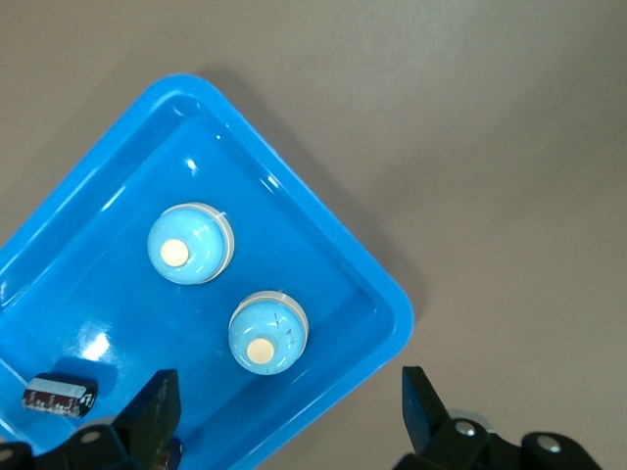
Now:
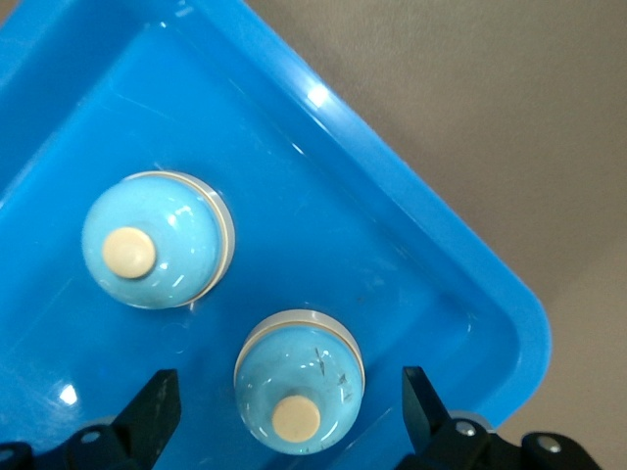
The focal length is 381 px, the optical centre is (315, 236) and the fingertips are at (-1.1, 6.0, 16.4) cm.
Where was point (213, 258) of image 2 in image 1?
[220, 256]
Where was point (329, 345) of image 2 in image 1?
[283, 312]
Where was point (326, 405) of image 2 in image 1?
[278, 345]
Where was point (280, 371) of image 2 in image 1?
[254, 324]
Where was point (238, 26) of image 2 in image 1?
[237, 129]
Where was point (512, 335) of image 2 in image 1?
[392, 315]
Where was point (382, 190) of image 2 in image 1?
[317, 226]
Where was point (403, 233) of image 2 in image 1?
[333, 251]
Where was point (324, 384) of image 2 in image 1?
[278, 333]
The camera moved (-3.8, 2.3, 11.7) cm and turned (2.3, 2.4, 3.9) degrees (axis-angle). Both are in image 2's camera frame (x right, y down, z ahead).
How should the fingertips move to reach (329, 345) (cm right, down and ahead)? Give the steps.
Same point in image 1: (283, 312)
Lens distortion: small
Without the rotation = (283, 312) rotated by (-2.3, -2.4, -3.9) degrees = (272, 331)
Disparity in x = 272 − 329 = -57 px
Pixels from centre = 272 − 315 = -43 px
Depth = (focal length × move right − pixels from centre × move ahead) / disparity = (381 × (-3.8) − (-43) × 11.7) / (-57) = (-1447.8 − (-503.1)) / (-57) = -944.7 / (-57) = 16.6 cm
Right of the camera = (x − centre x) × depth / focal length = (329 − 315) × 16.6 / 381 = 0.6 cm
Down from the camera = (y − centre y) × depth / focal length = (345 − 236) × 16.6 / 381 = 4.7 cm
From the fingertips = (right, down, depth) − fingertips = (0.6, 4.7, 16.6) − (-1.1, 6.0, 16.4) = (1.7, -1.3, 0.2) cm
Is that point where the fingertips would close? maybe
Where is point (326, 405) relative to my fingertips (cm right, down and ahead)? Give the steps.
Same point in image 1: (278, 345)
Lens distortion: small
Without the rotation = (278, 345) rotated by (-2.3, -2.4, -3.9) degrees = (269, 365)
Disparity in x = 269 − 326 = -57 px
Pixels from centre = 269 − 315 = -46 px
Depth = (focal length × move right − pixels from centre × move ahead) / disparity = (381 × (-3.8) − (-46) × 11.7) / (-57) = (-1447.8 − (-538.2)) / (-57) = -909.6 / (-57) = 16.0 cm
Right of the camera = (x − centre x) × depth / focal length = (326 − 315) × 16.0 / 381 = 0.5 cm
Down from the camera = (y − centre y) × depth / focal length = (405 − 236) × 16.0 / 381 = 7.1 cm
From the fingertips = (right, down, depth) − fingertips = (0.5, 7.1, 16.0) − (-1.1, 6.0, 16.4) = (1.6, 1.1, -0.4) cm
Is that point where the fingertips would close? maybe
